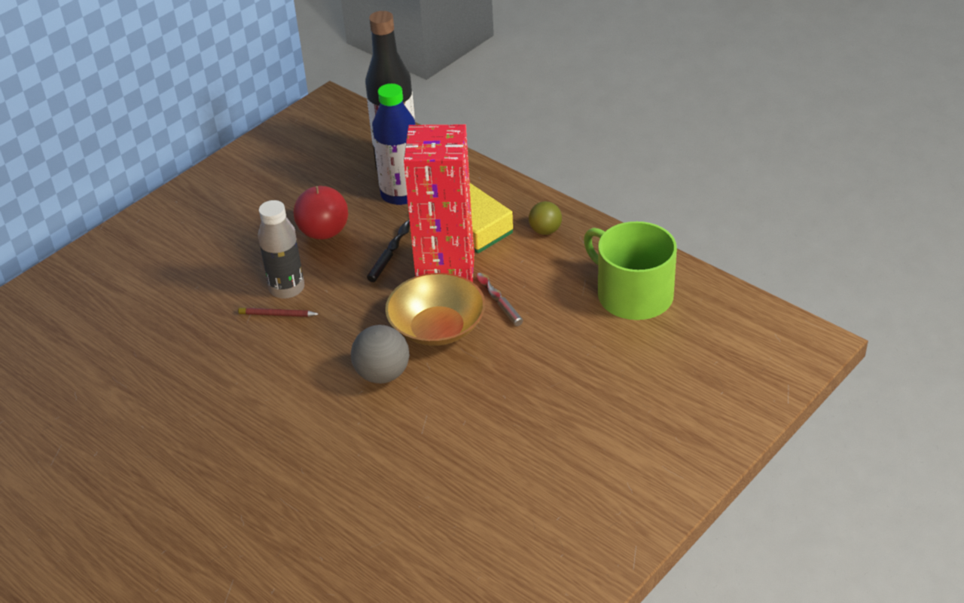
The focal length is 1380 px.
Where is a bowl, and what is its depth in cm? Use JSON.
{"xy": [435, 308], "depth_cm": 167.1}
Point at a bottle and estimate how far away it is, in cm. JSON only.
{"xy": [279, 251], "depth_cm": 165.2}
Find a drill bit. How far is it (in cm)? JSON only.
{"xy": [501, 300], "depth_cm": 166.5}
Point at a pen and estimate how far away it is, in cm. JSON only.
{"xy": [276, 312], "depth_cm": 167.5}
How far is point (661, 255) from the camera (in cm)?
167.5
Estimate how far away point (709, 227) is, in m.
3.19
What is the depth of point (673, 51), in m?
3.75
